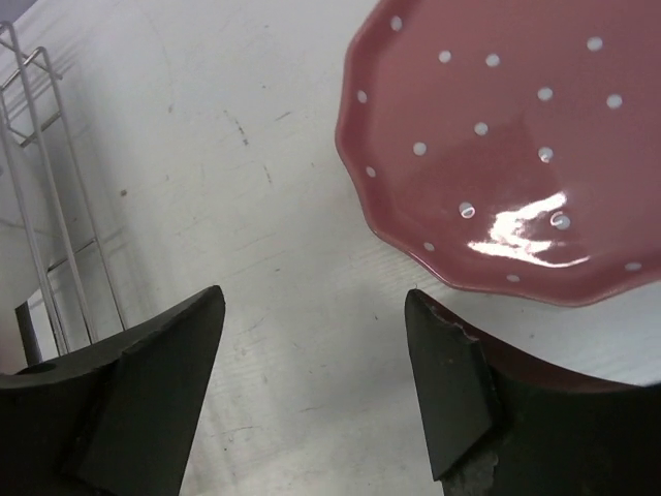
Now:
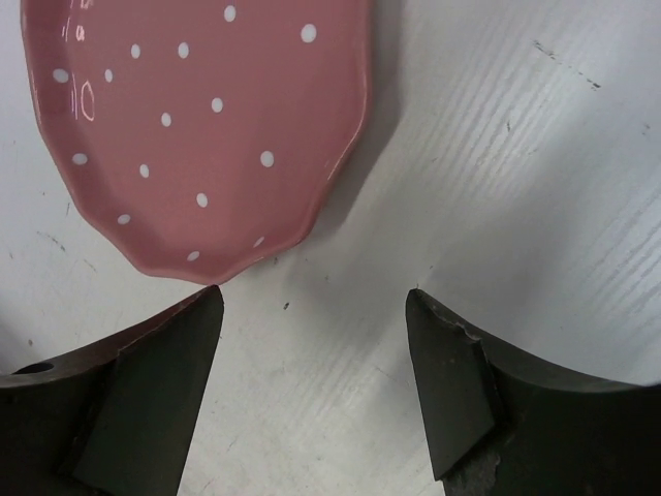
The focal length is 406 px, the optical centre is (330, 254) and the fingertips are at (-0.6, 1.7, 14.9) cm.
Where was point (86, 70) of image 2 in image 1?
[422, 36]
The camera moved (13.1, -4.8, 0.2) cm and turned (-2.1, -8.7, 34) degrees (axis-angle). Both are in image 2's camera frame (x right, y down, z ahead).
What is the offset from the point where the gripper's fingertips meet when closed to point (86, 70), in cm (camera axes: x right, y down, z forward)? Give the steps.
In image 1: (422, 36)
Lens distortion: small
Corrected for the turn = (422, 36) rotated by (2.1, 8.7, -34) degrees = (337, -21)
Parallax in x = 337 − 86 = 251 px
Pixels from centre = 337 − 330 = 7 px
Depth = (focal length × move right − pixels from centre × move ahead) ÷ parallax = (406 × 13.1 − 7 × 0.2) ÷ 251 = (5318.6 − 1.4) ÷ 251 = 5317.2 ÷ 251 = 21.2 cm
Right of the camera ≈ -13.0 cm
Down from the camera ≈ -9.7 cm
From the fingertips = (right, down, depth) − fingertips = (-13.0, -9.7, 21.2) − (-0.6, 1.7, 14.9) = (-12.4, -11.4, 6.3) cm
Would the fingertips close on that exact spot? no
